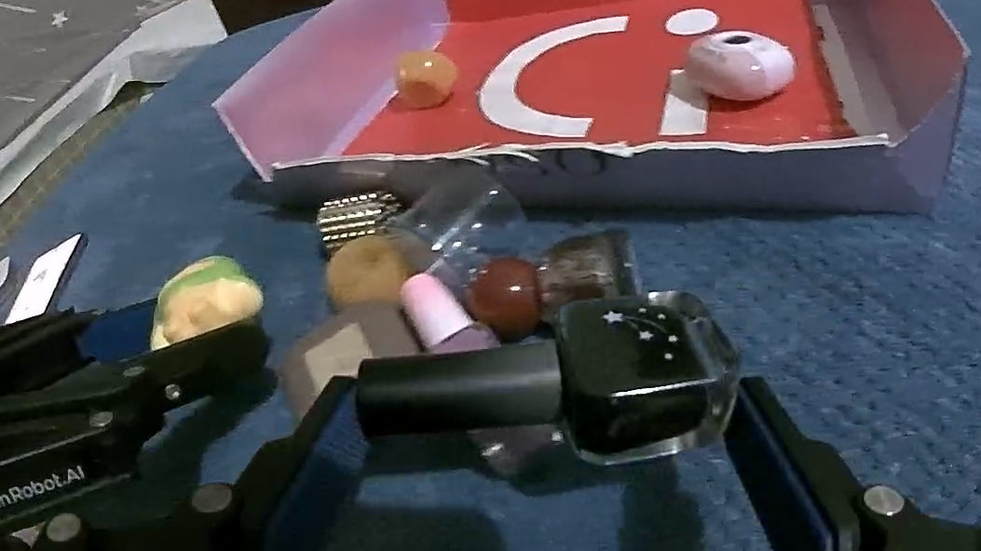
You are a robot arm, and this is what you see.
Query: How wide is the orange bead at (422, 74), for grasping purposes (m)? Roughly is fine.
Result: about 0.03 m
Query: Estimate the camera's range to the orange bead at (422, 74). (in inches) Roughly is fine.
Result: about 12 in
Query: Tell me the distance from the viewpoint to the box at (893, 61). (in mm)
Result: about 225 mm
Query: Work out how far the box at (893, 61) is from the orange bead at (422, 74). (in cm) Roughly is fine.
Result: about 25 cm
